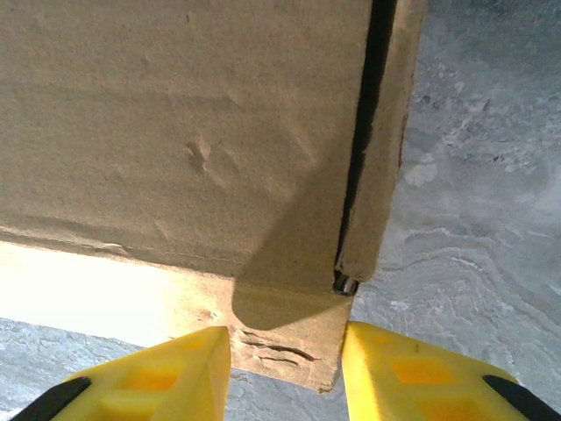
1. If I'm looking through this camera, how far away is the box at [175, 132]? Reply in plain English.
The range from the camera to the box at [175, 132] is 0.077m.
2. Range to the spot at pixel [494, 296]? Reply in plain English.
The spot at pixel [494, 296] lies at roughly 0.125m from the camera.
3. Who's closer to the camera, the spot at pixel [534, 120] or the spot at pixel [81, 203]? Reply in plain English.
Between the spot at pixel [534, 120] and the spot at pixel [81, 203], the one that comes first in depth is the spot at pixel [81, 203].
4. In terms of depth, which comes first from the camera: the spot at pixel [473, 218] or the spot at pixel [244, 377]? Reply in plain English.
Between the spot at pixel [244, 377] and the spot at pixel [473, 218], the nearer to the camera turns out to be the spot at pixel [473, 218].
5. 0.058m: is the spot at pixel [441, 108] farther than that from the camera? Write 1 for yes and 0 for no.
1
